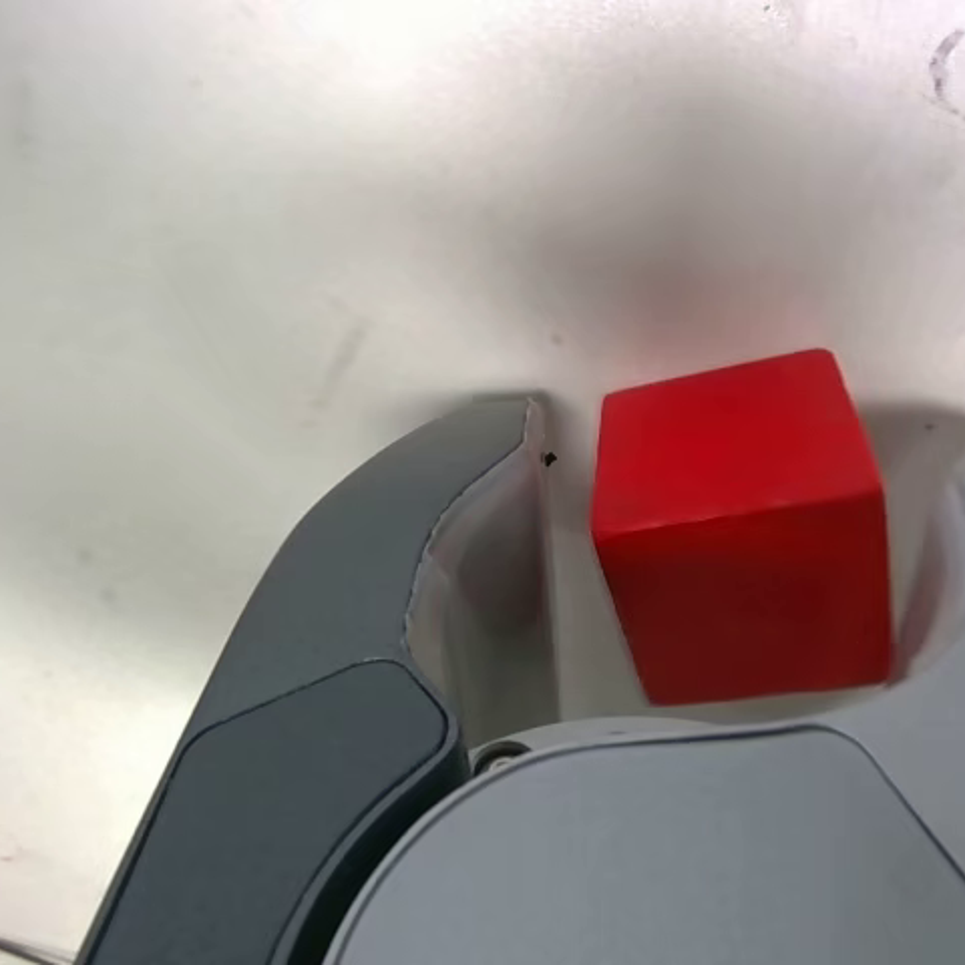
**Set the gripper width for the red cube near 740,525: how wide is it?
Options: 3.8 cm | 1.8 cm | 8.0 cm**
3.8 cm

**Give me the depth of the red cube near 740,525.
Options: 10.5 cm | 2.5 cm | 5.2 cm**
10.5 cm

